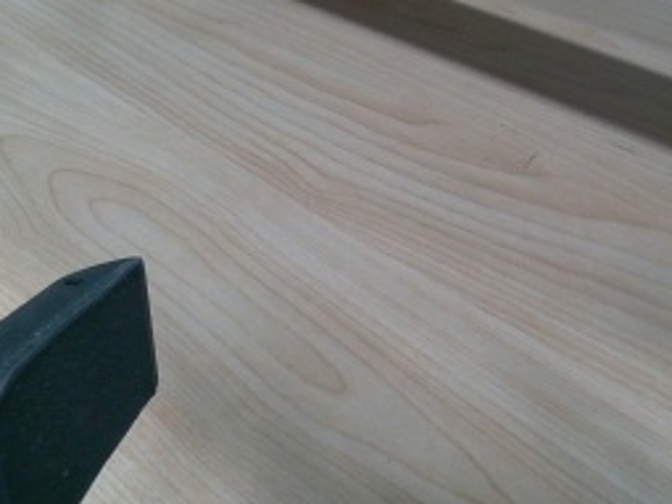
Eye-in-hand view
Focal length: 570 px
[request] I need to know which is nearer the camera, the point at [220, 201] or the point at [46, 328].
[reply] the point at [46, 328]
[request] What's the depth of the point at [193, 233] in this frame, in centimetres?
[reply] 25 cm
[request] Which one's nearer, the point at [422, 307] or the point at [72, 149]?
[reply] the point at [422, 307]
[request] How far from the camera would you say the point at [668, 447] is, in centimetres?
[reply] 19 cm
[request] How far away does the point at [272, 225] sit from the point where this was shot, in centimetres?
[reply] 26 cm
